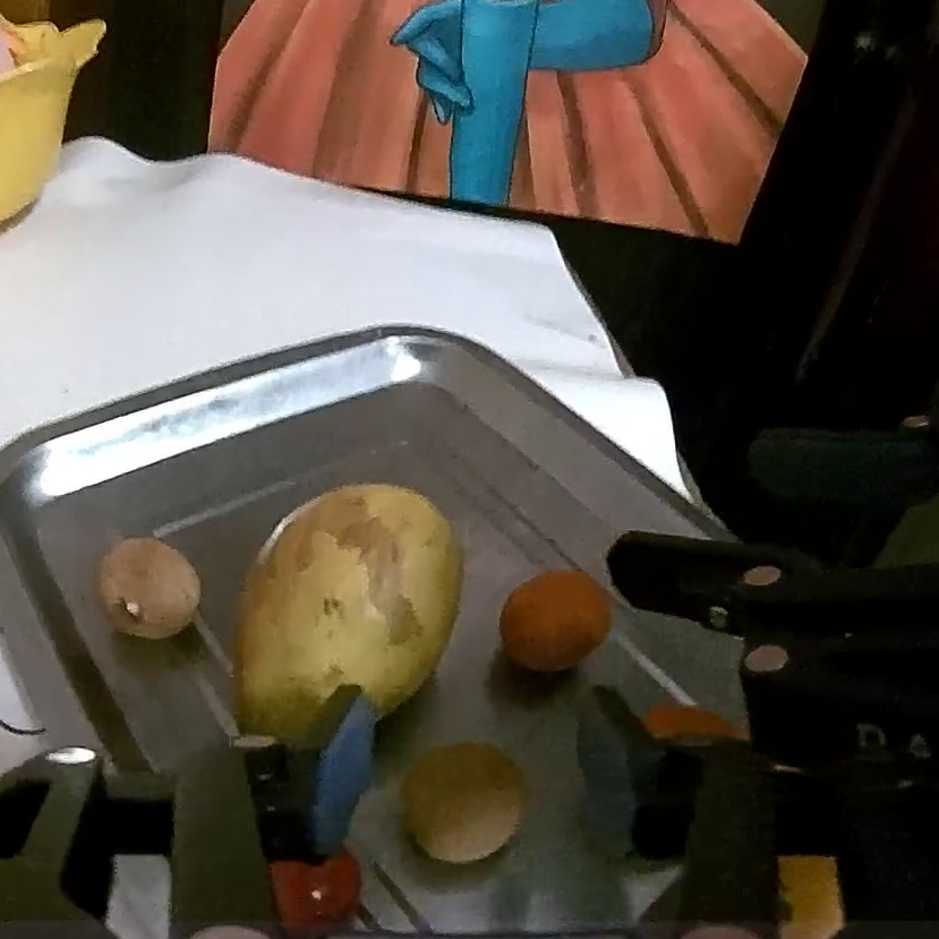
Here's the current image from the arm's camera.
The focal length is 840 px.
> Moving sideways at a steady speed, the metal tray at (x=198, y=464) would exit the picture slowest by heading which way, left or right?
right
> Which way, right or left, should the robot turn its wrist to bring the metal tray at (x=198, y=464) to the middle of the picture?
left
